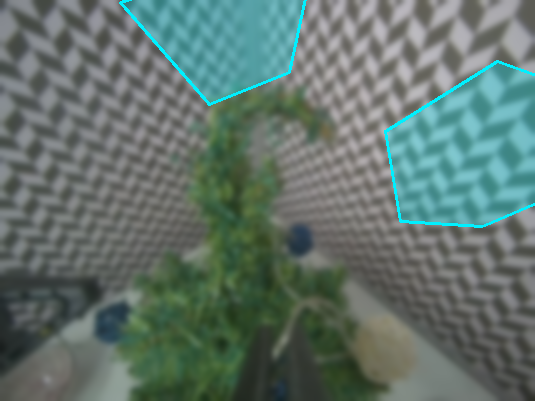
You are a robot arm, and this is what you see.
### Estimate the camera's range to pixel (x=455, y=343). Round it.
~44cm

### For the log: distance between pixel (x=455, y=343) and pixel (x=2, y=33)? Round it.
~83cm

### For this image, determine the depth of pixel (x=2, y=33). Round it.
~26cm

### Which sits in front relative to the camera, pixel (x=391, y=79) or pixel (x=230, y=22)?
pixel (x=391, y=79)

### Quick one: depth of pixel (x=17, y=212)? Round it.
~34cm

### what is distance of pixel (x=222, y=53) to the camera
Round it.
~46cm

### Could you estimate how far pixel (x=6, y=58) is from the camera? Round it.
~27cm

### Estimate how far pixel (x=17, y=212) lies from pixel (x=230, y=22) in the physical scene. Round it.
~50cm

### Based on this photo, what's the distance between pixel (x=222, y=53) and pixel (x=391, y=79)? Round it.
~32cm

